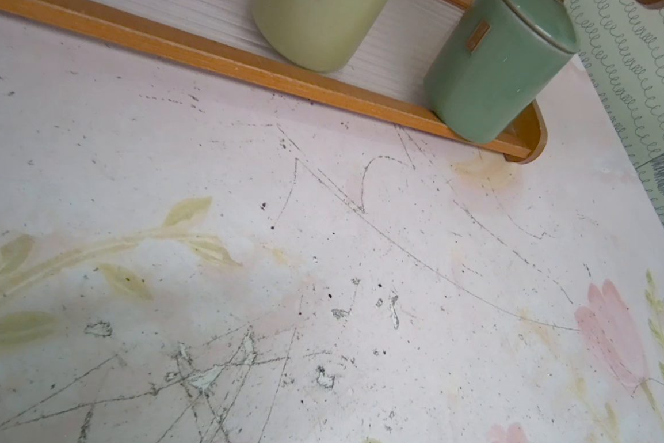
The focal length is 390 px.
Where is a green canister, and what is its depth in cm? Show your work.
Position in the image: (509, 45)
Edges: (457, 25), (546, 83)
Apparent size = sqrt((546 - 457)**2 + (83 - 25)**2) = 106 px
Actual size ~ 7.4 cm
Distance from the camera = focal length * actual size / apparent size = 390 * 7.4 / 106 = 27.2 cm
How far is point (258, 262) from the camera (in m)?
0.218
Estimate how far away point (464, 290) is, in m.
0.295
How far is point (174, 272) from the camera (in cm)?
19.3
